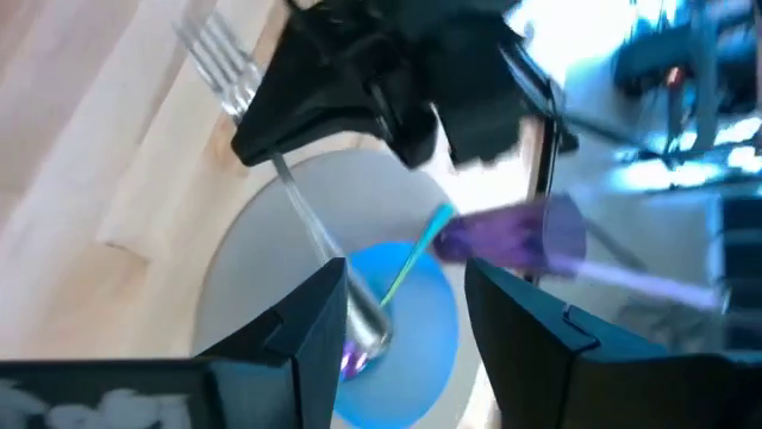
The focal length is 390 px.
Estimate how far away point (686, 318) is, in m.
3.025
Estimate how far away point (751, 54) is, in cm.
275.1
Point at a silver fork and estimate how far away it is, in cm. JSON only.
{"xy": [226, 66], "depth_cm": 34.8}
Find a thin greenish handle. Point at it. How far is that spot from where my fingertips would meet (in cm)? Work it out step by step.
Where the fingertips would meet: pixel (416, 276), depth ≈ 10.9 cm
Thin greenish handle: pixel (445, 210), depth ≈ 37.8 cm
Ahead = object depth - fingertip depth = 37.8 - 10.9 = 26.9 cm
Right of the fingertips ≈ 5.5 cm
Down from the fingertips ≈ -1.9 cm
Total distance = √(ahead² + right² + down²) = √(26.9² + 5.5² + (-1.9)²) = 27.5 cm
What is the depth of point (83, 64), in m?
0.283
